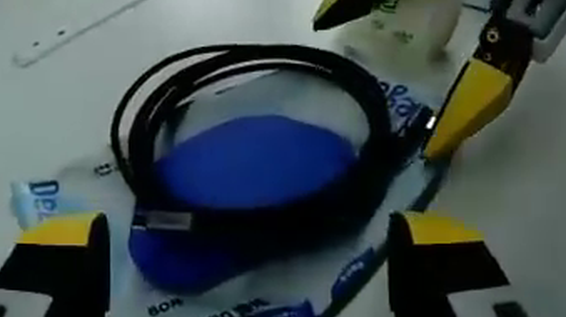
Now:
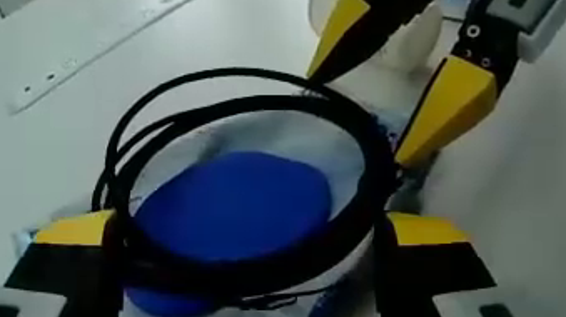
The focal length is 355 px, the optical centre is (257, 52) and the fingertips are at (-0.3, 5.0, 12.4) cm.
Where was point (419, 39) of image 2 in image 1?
[441, 22]
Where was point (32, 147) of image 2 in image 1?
[38, 101]
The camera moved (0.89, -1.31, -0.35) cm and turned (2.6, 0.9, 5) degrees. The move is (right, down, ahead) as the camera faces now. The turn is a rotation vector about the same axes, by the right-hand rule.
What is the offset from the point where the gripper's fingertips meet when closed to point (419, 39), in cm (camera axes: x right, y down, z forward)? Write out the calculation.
Same point in image 1: (441, 22)
Lens distortion: too large to triangulate
Depth ≈ 22.7 cm
Right of the camera ≈ 11.3 cm
Down from the camera ≈ -0.9 cm
Offset = (right, down, depth) − fingertips = (11.3, -0.9, 22.7) − (-0.3, 5.0, 12.4) = (11.6, -5.9, 10.3) cm
Between the fingers? no
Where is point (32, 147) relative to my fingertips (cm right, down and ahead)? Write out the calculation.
Same point in image 1: (38, 101)
Lens distortion: too large to triangulate
Depth ≈ 26.4 cm
Right of the camera ≈ -20.2 cm
Down from the camera ≈ 8.6 cm
Offset = (right, down, depth) − fingertips = (-20.2, 8.6, 26.4) − (-0.3, 5.0, 12.4) = (-19.9, 3.6, 14.0) cm
Between the fingers? no
